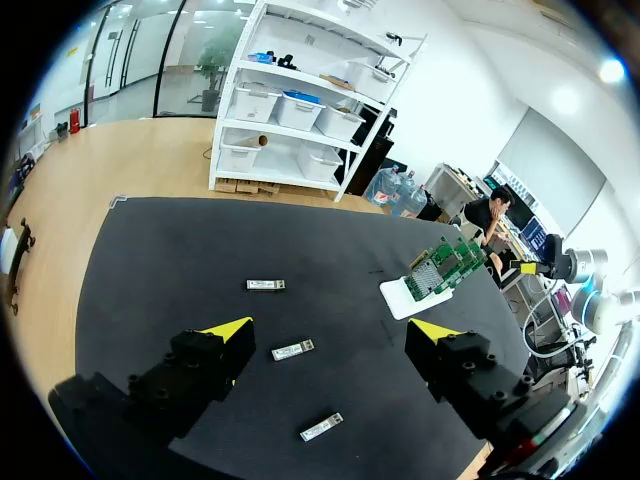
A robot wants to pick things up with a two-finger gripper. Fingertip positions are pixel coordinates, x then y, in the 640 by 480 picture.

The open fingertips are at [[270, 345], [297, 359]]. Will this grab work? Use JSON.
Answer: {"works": false, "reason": "slips"}

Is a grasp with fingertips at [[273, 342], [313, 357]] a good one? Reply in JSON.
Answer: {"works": false, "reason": "slips"}

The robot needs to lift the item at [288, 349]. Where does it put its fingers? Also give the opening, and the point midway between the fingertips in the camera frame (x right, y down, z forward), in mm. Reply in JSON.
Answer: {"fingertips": [[287, 330], [301, 370]], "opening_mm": 58, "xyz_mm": [-47, 139, 249]}

